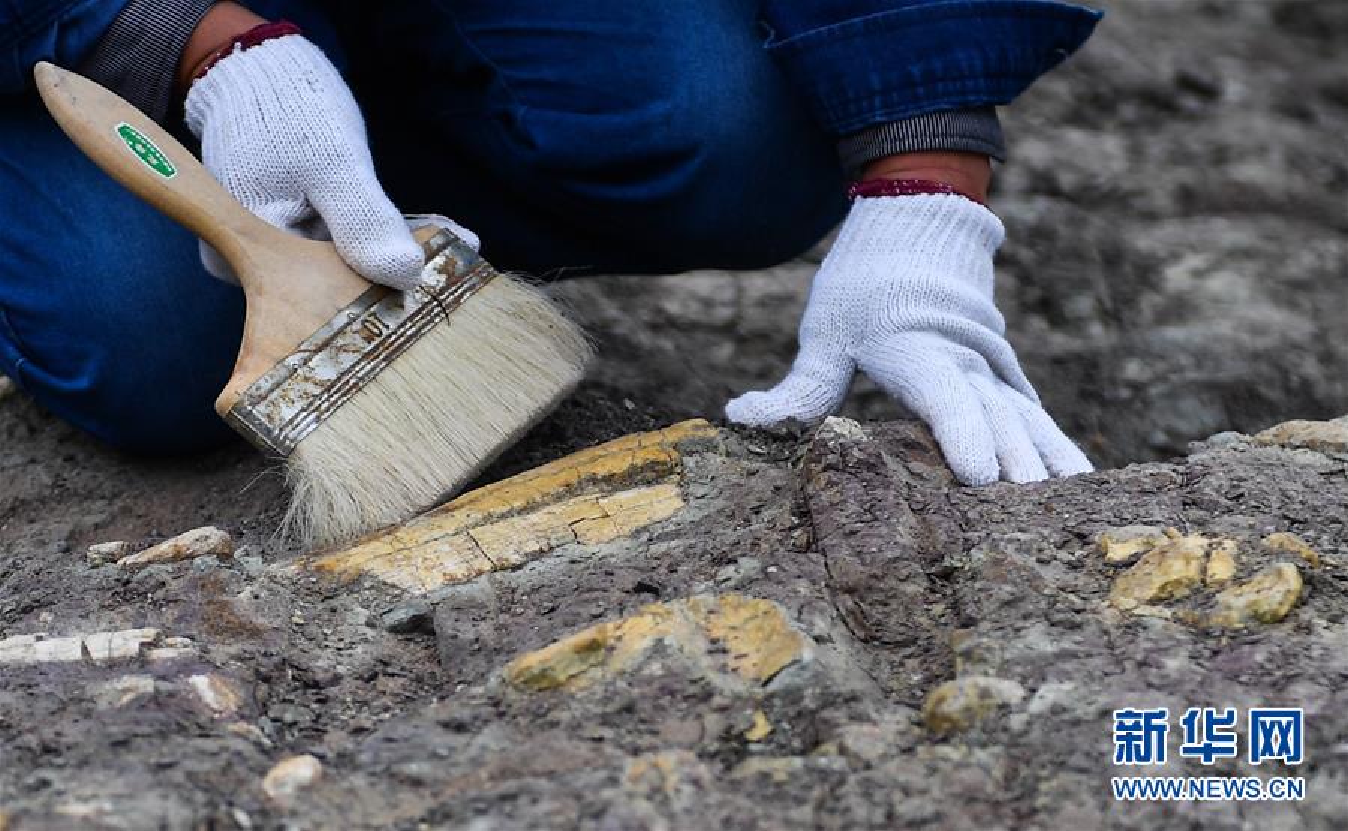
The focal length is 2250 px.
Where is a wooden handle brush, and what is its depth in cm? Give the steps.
Position in the image: (345, 342)
Edges: (35, 72), (493, 454)
Span in pixels = √((493 - 35)² + (454 - 72)²) = 596 px
True span ≈ 23.9 cm
Distance from the camera = focal length × true span / span in pixels = 2250 × 23.9 / 596 = 90.2 cm
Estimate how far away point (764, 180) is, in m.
1.060
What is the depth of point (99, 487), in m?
1.025
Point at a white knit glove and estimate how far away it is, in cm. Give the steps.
Position in the image: (920, 339)
Edges: (836, 243), (1046, 476)
Span in pixels = √((1046 - 836)² + (476 - 243)²) = 314 px
True span ≈ 13.5 cm
Distance from the camera = focal length × true span / span in pixels = 2250 × 13.5 / 314 = 96.7 cm
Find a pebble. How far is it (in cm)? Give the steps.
Position in the image: (183, 548)
Edges: (117, 563), (232, 538)
Span in pixels = √((232 - 117)² + (563 - 538)²) = 118 px
True span ≈ 4.7 cm
Distance from the camera = focal length × true span / span in pixels = 2250 × 4.7 / 118 = 89.6 cm
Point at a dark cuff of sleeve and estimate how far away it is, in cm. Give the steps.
Position in the image: (926, 137)
Edges: (838, 148), (1001, 128)
Span in pixels = √((1001 - 838)² + (148 - 128)²) = 164 px
True span ≈ 7.2 cm
Distance from the camera = focal length × true span / span in pixels = 2250 × 7.2 / 164 = 98.8 cm
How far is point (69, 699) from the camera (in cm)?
77.7
